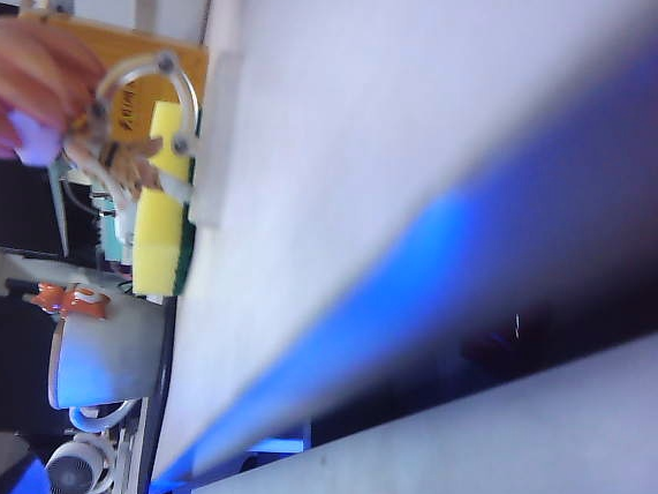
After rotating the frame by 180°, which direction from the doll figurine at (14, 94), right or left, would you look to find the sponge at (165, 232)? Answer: Left
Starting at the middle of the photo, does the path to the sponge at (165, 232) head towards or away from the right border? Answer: Away from
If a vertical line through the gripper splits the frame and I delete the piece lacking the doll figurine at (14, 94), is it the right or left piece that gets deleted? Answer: Right
